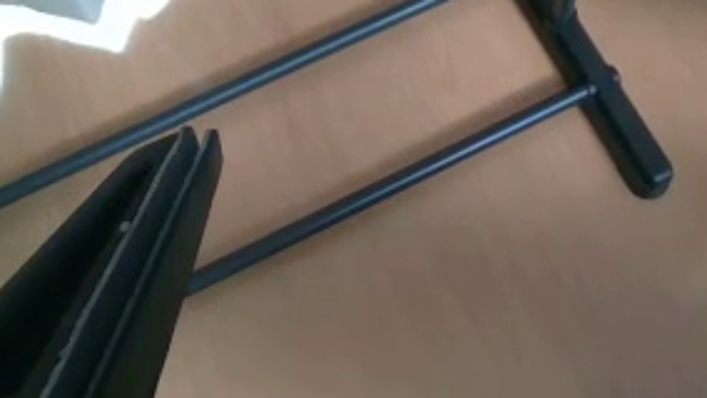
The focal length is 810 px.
| the spot at (347, 180) distance to camera | 32.3 in |
| 3D dist the spot at (78, 130) to the spot at (120, 138) | 2.2 in |
| the spot at (120, 138) z-depth | 33.1 in |
| the spot at (379, 347) / the spot at (347, 180) distance | 6.6 in |
| the spot at (412, 133) camera distance | 32.5 in |
| range to the spot at (247, 322) | 31.1 in |
| the spot at (379, 347) depth from viewpoint | 30.2 in |
| the spot at (78, 130) z distance from camera | 34.1 in |
